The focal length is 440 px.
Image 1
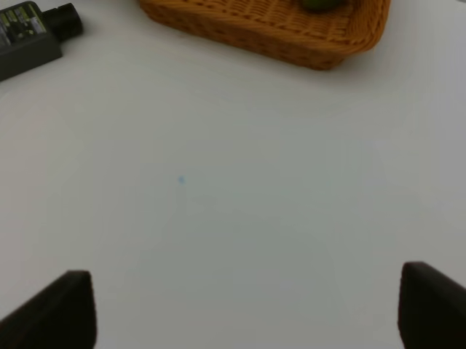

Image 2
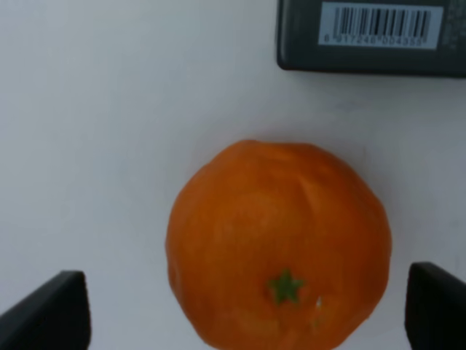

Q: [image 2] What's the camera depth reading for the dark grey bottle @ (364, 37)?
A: Roughly 14.1cm.
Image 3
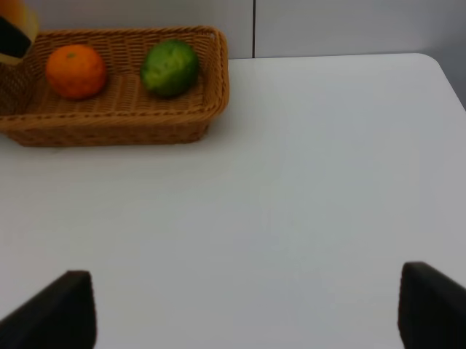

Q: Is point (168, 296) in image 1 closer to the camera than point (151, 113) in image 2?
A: No.
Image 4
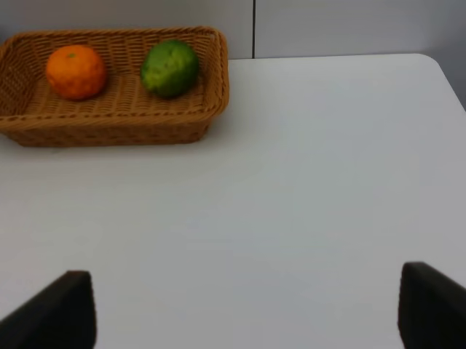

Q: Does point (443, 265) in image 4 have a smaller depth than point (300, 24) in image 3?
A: Yes.
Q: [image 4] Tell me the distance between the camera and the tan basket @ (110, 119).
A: Roughly 48.2cm.
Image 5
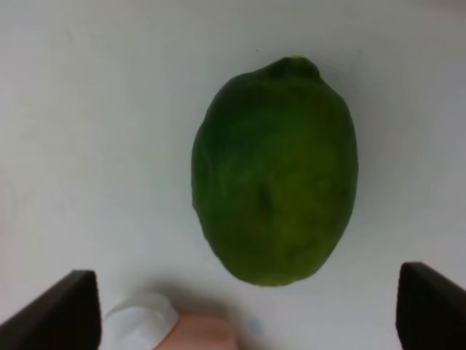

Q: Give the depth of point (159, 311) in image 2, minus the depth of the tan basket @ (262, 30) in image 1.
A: -23.6cm.
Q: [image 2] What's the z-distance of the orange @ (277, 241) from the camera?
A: Roughly 12.9cm.
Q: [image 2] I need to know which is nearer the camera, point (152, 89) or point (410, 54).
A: Point (410, 54).
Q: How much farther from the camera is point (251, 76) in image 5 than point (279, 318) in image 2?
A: 5.0cm.
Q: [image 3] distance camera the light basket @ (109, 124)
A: Roughly 48.3cm.
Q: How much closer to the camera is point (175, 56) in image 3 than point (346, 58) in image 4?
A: 12.7cm.
